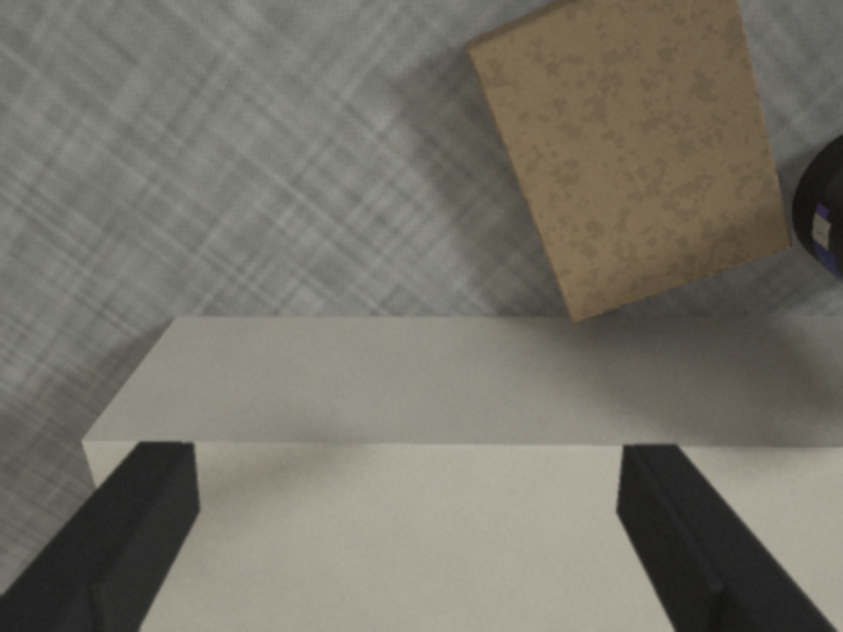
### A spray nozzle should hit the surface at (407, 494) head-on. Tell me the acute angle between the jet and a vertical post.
about 0°

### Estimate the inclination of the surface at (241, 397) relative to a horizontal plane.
about 90°

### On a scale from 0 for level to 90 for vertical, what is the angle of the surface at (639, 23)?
about 0°

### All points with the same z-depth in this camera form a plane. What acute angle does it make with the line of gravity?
about 62°

